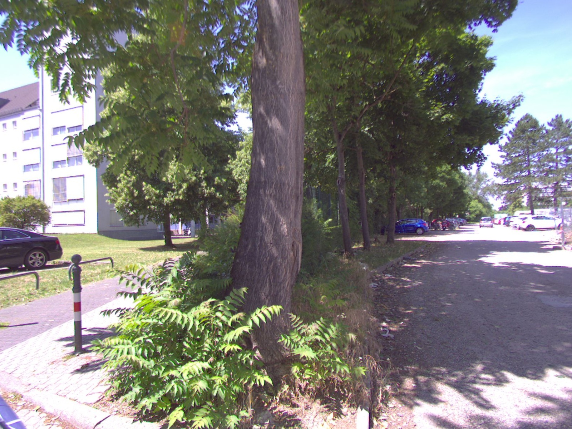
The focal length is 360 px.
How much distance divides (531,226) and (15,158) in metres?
51.5

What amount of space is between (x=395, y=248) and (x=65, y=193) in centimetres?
3030

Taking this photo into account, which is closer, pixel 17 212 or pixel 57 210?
pixel 17 212

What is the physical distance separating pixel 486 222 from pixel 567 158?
16.4 meters

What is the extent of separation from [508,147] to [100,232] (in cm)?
6195

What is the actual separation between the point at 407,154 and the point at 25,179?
118ft

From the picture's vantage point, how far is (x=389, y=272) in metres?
9.21

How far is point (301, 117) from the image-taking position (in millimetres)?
2967

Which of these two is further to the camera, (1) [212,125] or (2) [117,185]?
(2) [117,185]

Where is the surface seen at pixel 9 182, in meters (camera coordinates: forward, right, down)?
(34.92, -28.26, -3.15)

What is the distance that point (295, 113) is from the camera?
292 centimetres

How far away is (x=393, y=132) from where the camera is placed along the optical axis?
492 inches

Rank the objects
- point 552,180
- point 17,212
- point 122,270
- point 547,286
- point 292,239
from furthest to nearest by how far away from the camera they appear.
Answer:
point 552,180 > point 17,212 > point 122,270 > point 547,286 > point 292,239

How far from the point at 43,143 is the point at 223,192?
2553 centimetres

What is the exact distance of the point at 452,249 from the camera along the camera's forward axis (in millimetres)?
15969

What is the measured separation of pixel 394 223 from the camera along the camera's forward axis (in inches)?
646

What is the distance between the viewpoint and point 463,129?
1564cm

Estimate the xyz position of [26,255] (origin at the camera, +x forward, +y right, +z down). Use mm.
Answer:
(10413, -7887, 1199)

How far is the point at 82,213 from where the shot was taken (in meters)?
30.9

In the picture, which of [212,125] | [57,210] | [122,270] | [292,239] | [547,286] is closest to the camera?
[292,239]

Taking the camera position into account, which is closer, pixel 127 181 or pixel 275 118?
pixel 275 118

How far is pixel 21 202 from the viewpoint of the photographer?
27299 millimetres

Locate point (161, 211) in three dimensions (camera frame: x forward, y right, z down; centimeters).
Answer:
(1717, -613, -16)
